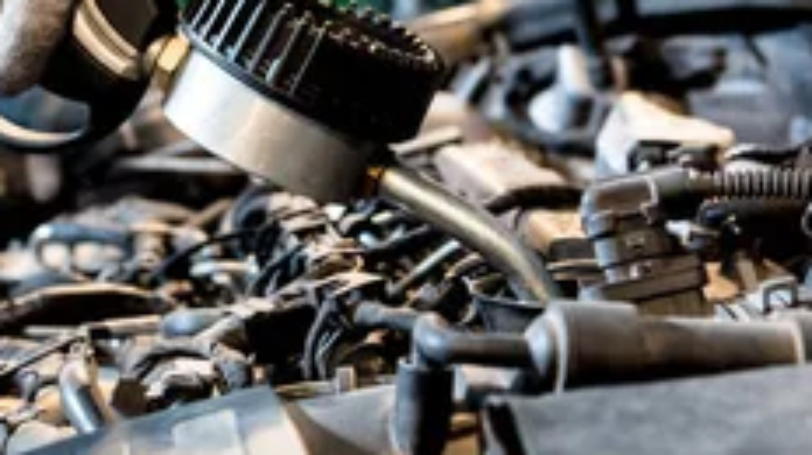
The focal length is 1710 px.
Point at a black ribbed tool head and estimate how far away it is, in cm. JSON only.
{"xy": [316, 54], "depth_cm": 58.5}
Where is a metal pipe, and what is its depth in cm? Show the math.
Location: (470, 229)
Opposite edges: (383, 169), (558, 292)
Size in the image = sqrt((558 - 383)^2 + (292 - 169)^2) = 214 px
Physical size ≈ 7.6 cm
Distance from the camera = focal length * physical size / size in the image = 1710 * 7.6 / 214 = 60.7 cm
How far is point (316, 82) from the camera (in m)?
0.587
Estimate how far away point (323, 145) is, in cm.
59.3
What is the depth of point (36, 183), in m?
1.090
